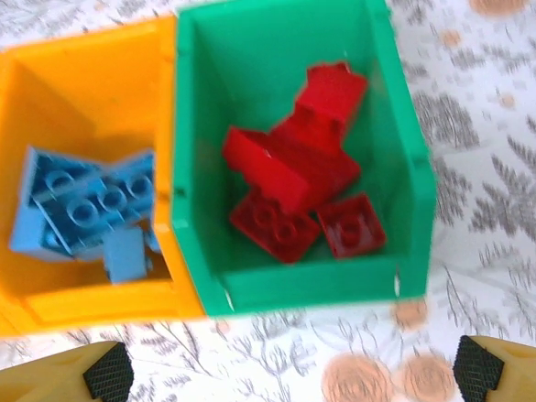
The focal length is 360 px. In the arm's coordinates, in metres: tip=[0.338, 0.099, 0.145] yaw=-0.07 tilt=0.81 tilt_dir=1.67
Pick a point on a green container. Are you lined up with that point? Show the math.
Green container: at (295, 288)
Going straight down, the gripper lands at: (330, 354)
Error right in the picture ≈ -0.013 m
Error up in the picture ≈ 0.033 m
Picture right, in the arm's axes = (cos(yaw), sin(yaw)) = (cos(-0.07), sin(-0.07)) = (0.998, -0.070)
Picture up, in the arm's axes = (-sin(yaw), cos(yaw)) = (0.070, 0.998)
Move = error right × picture right + error up × picture up = -0.013 × (0.998, -0.070) + 0.033 × (0.070, 0.998) = (-0.011, 0.034) m
Goal = tip + move = (0.338, 0.099) + (-0.011, 0.034) = (0.327, 0.133) m
Distance to move = √((-0.011)² + 0.034²) = 0.036 m
Lined up (within 0.02 m)? 0.036 ≥ 0.02, so no
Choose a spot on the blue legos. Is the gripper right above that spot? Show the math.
Blue legos: at (84, 206)
Going straight down, the gripper lands at: (330, 354)
Error right in the picture ≈ -0.121 m
Error up in the picture ≈ 0.076 m
Picture right, in the arm's axes = (cos(yaw), sin(yaw)) = (cos(-0.07), sin(-0.07)) = (0.998, -0.070)
Picture up, in the arm's axes = (-sin(yaw), cos(yaw)) = (0.070, 0.998)
Move = error right × picture right + error up × picture up = -0.121 × (0.998, -0.070) + 0.076 × (0.070, 0.998) = (-0.115, 0.084) m
Goal = tip + move = (0.338, 0.099) + (-0.115, 0.084) = (0.223, 0.183) m
Distance to move = √((-0.115)² + 0.084²) = 0.142 m
Lined up (within 0.02 m)? 0.142 ≥ 0.02, so no
